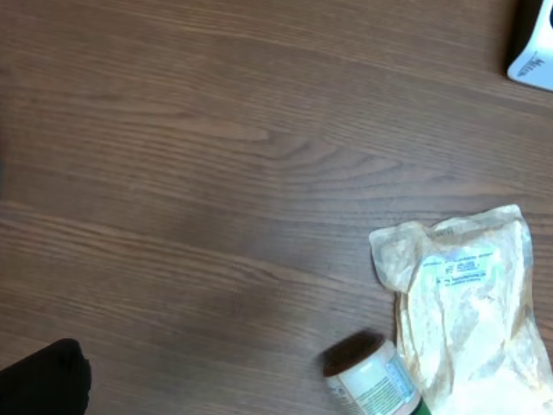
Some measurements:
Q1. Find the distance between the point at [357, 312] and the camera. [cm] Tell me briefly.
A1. 42.2 centimetres from the camera.

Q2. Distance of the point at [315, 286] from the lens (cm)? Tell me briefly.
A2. Roughly 42.6 centimetres.

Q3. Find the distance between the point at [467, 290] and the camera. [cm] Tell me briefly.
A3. Around 39.1 centimetres.

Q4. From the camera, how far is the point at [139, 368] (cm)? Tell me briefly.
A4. The depth is 42.4 centimetres.

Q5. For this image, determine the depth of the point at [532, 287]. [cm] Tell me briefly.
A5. Roughly 42.1 centimetres.

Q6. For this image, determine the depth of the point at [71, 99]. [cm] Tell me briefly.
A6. Maybe 45.0 centimetres.

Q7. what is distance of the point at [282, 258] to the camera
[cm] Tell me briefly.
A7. Around 42.9 centimetres.

